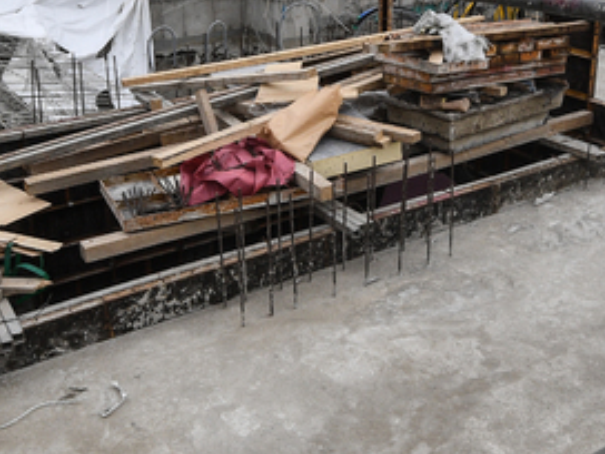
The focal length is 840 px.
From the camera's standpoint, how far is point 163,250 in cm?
688

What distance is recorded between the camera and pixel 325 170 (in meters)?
6.92

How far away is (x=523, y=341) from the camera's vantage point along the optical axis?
584 cm

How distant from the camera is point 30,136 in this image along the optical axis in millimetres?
7936

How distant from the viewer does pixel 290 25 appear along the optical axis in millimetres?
18428

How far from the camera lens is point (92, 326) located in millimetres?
5960

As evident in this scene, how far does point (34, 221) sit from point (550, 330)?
14.0ft

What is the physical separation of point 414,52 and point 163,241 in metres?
2.91

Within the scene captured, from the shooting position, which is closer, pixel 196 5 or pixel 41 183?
pixel 41 183

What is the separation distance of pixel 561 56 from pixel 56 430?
569 centimetres

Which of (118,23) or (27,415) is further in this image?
(118,23)

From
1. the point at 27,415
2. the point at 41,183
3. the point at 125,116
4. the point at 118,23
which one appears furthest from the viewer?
the point at 118,23

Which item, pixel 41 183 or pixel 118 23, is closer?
pixel 41 183

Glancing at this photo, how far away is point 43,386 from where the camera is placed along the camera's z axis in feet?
18.5

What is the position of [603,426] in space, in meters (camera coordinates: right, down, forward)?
(1.82, 1.20, 5.04)

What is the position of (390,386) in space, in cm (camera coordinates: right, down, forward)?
(57, 100, 544)

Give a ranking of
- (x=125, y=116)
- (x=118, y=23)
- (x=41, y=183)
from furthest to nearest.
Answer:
(x=118, y=23), (x=125, y=116), (x=41, y=183)

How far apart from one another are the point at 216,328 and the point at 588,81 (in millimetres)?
4972

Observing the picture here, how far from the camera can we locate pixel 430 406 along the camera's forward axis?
526cm

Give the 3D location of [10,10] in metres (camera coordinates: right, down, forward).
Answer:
(-5.17, -3.89, 15.31)

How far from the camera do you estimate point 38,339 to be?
579cm

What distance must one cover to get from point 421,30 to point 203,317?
138 inches

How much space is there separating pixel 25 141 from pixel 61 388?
10.3ft
